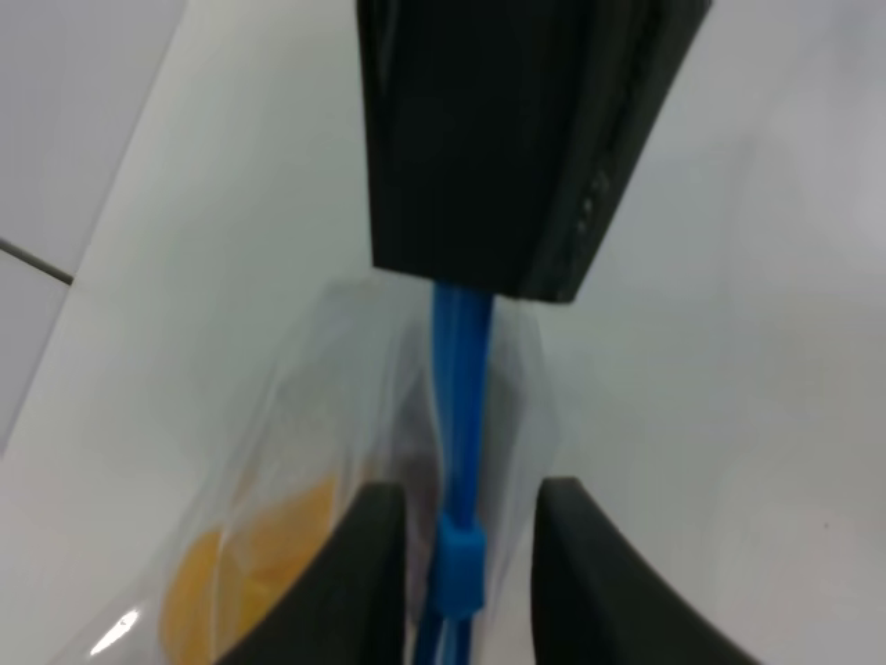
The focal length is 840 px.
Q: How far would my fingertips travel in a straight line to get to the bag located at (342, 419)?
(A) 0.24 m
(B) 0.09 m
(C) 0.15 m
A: (A) 0.24 m
